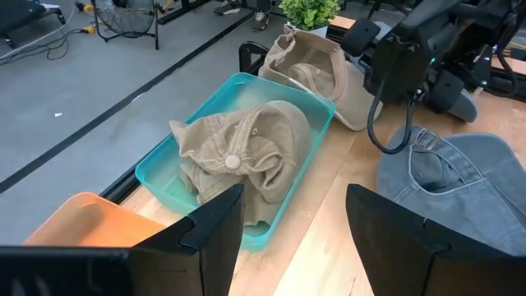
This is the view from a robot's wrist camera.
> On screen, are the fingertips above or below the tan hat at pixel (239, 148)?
below
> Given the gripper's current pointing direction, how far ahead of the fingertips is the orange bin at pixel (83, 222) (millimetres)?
170 millimetres
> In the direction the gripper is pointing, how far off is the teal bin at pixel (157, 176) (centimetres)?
23.5 centimetres
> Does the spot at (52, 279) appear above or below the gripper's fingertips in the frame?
below
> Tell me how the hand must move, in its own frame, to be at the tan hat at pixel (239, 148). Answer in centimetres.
3.9 centimetres to the left; 4.3 centimetres down; 18.0 centimetres forward
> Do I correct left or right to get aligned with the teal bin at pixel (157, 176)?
left
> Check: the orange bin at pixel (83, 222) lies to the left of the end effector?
yes
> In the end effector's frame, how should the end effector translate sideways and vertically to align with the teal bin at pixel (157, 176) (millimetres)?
160 millimetres to the left; 103 millimetres down
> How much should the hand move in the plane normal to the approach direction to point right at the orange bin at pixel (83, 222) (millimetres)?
229 millimetres to the left; 133 millimetres down
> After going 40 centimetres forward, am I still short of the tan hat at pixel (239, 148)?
no
